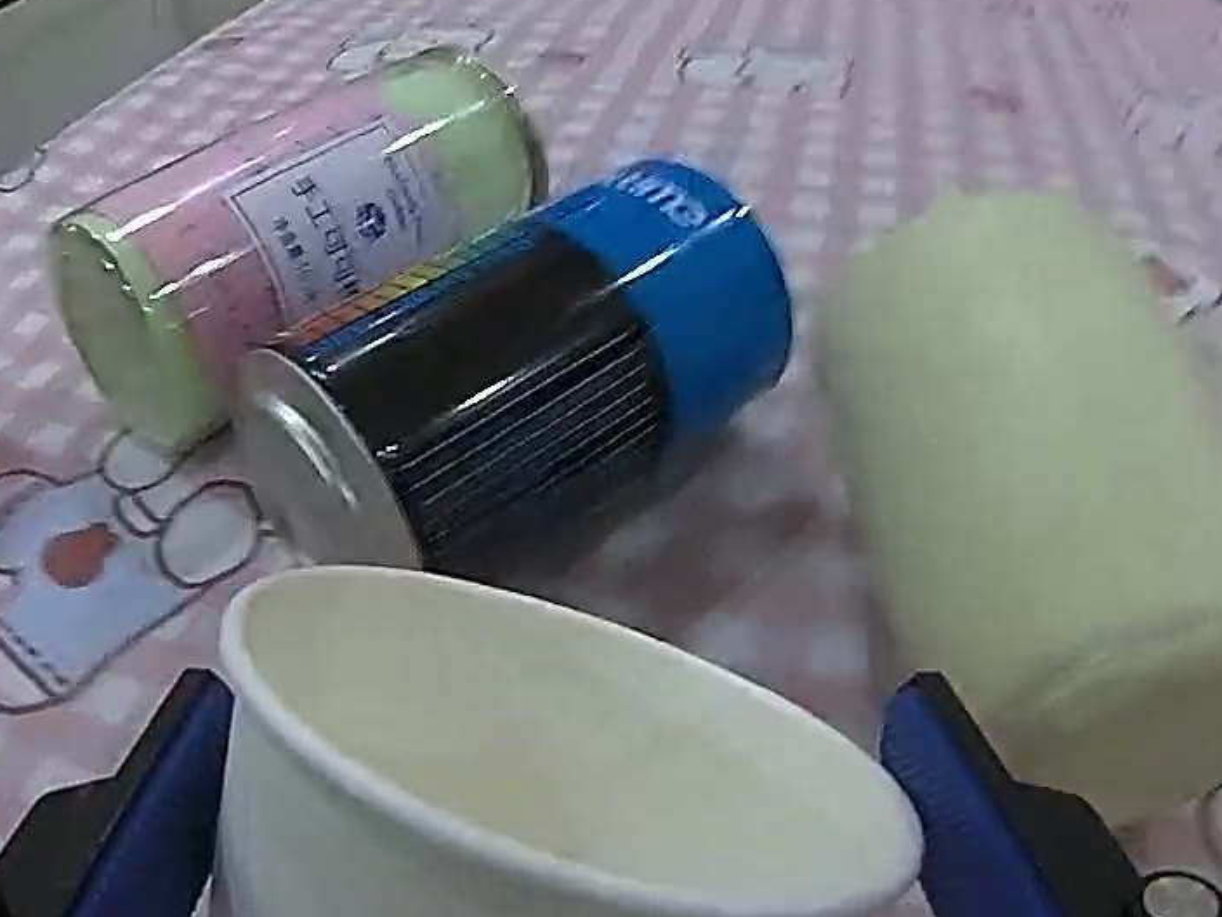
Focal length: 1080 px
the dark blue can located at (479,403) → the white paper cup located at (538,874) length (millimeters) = 128
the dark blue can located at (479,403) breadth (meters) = 0.058
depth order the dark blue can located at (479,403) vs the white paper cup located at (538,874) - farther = dark blue can
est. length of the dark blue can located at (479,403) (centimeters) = 12.0
